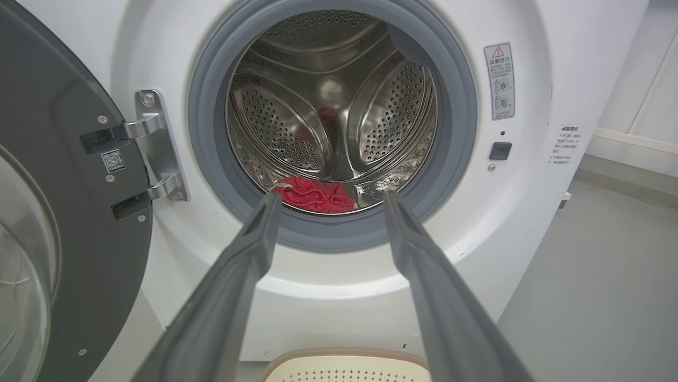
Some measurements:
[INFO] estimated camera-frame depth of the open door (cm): 22
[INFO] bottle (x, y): Not found
